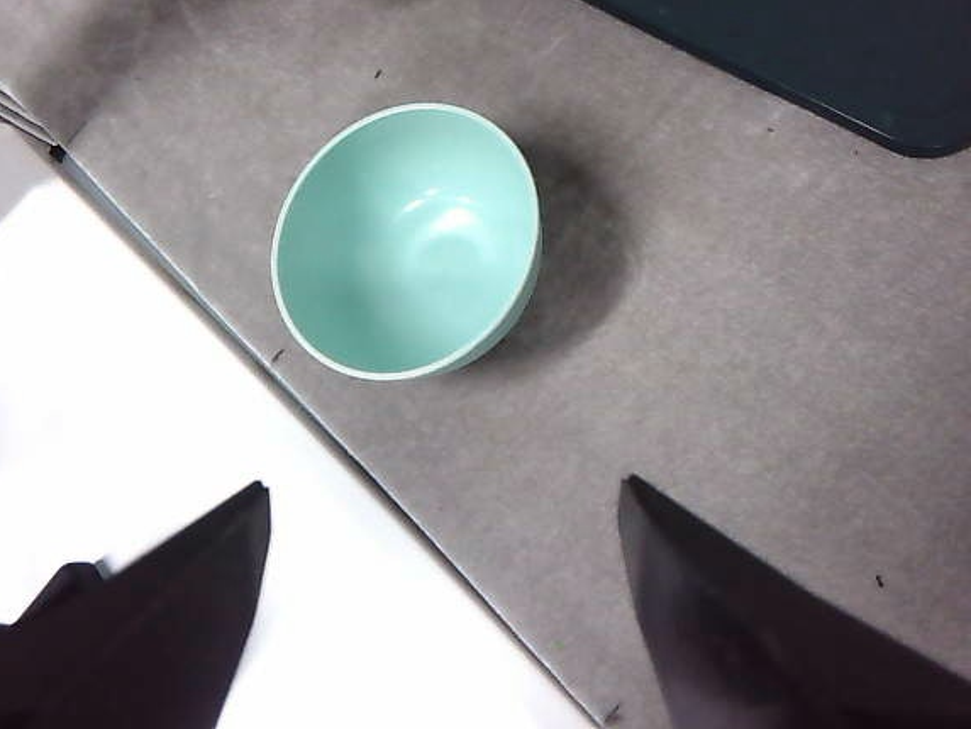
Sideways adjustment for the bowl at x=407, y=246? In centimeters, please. 1.7 cm to the left
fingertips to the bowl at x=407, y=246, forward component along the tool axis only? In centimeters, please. around 24.9 cm
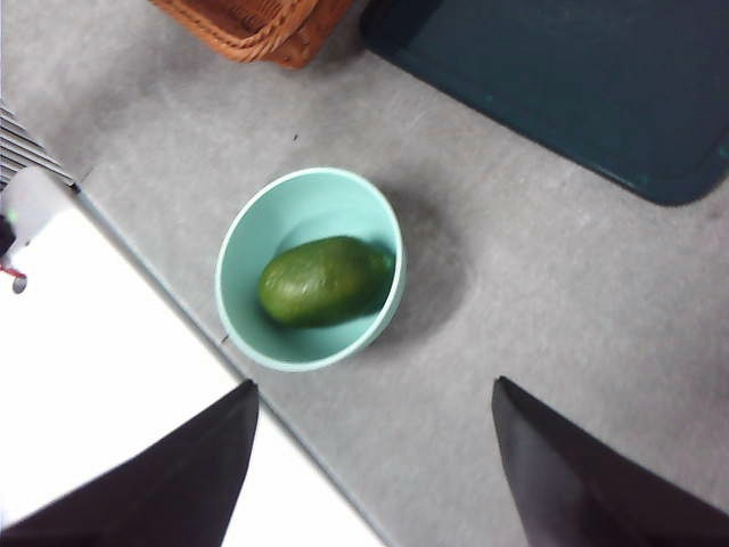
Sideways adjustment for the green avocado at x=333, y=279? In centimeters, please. 2.4 cm to the left
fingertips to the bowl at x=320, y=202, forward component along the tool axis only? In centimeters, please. around 22.2 cm
